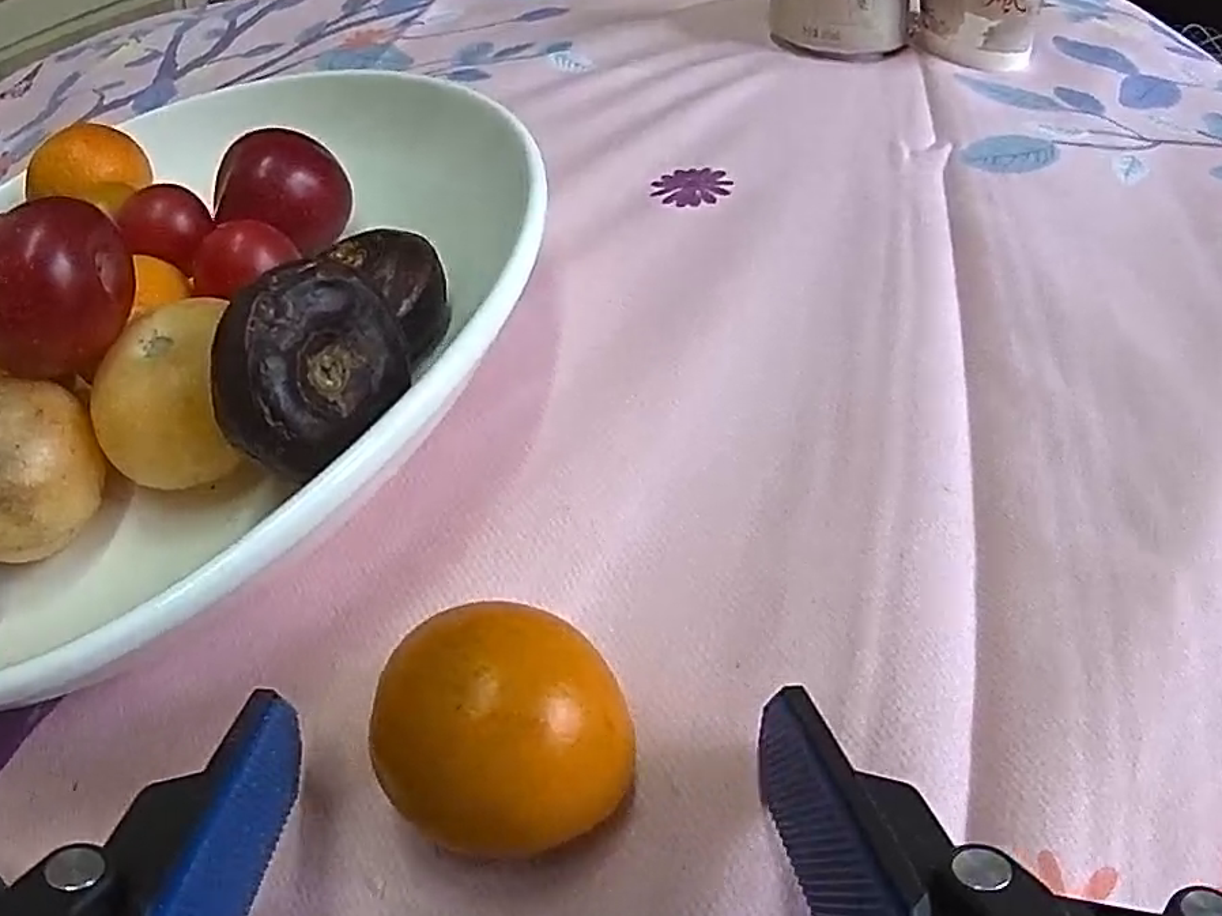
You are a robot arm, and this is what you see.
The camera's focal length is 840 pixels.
Distance to the camera of the orange fruit @ [501, 730], compared with the white plate @ [441, 159]: closer.
In image terms, the vertical direction the orange fruit @ [501, 730] must move to reach the white plate @ [441, 159] is up.
